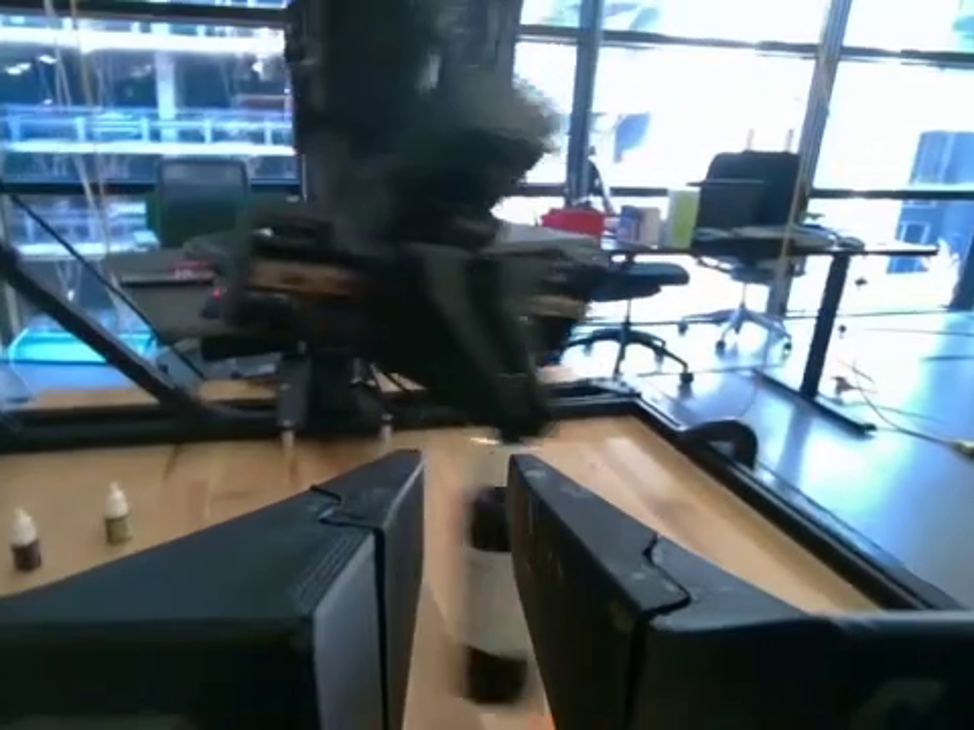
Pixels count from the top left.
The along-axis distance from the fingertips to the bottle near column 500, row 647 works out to 3.0 inches.
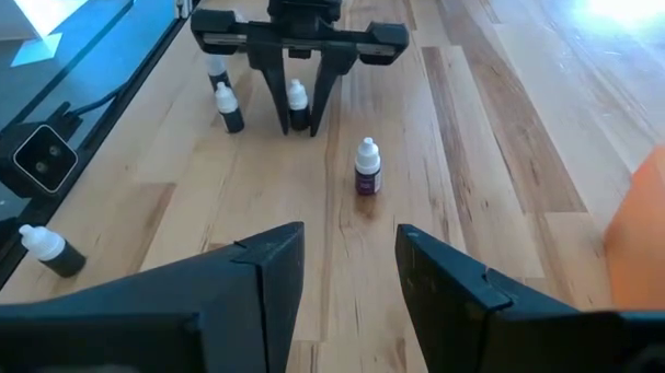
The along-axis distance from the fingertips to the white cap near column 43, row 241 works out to 3.8 inches.
